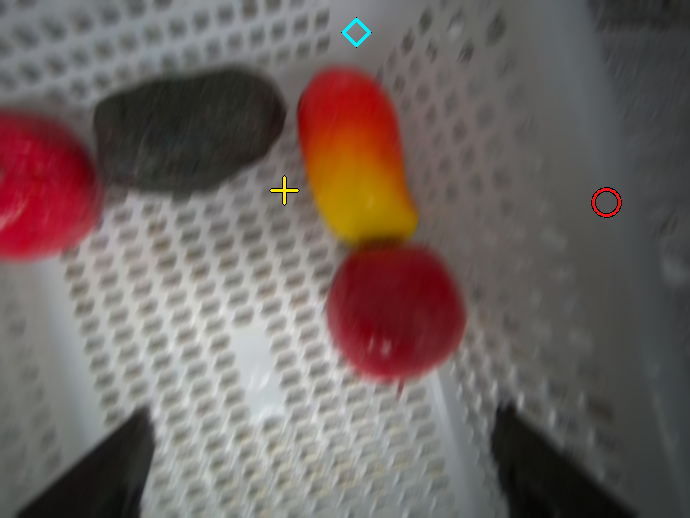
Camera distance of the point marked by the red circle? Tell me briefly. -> About 0.094 meters.
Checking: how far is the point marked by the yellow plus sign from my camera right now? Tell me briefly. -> Looks like 0.184 meters.
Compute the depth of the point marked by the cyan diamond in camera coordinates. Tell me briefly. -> 0.160 meters, roughly.
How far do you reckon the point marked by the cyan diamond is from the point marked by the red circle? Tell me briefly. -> The distance is about 0.127 meters.
